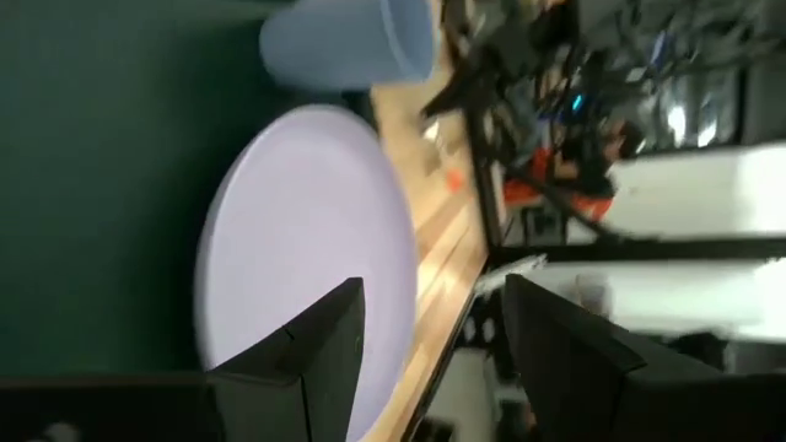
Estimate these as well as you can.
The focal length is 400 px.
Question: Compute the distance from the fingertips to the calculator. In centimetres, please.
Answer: I can't answer that: there isn't a calculator in the photo.

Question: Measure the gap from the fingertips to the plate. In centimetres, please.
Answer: 20.3 cm.

